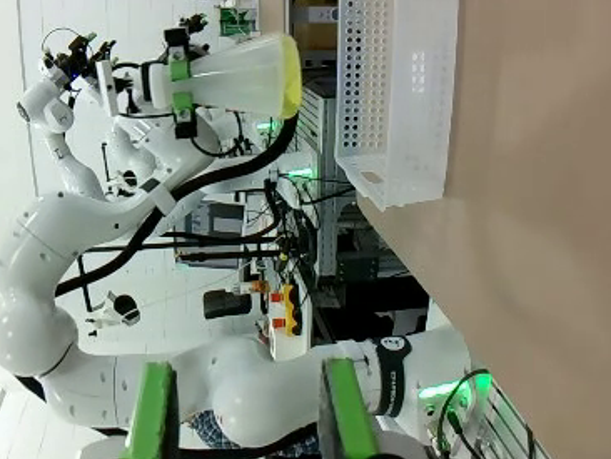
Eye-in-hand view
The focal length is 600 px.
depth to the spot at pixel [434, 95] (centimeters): 63
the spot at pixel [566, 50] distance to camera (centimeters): 42
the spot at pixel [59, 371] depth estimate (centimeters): 77
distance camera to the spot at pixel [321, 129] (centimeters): 193
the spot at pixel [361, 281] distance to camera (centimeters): 241
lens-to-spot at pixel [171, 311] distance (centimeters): 438
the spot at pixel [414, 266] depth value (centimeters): 77
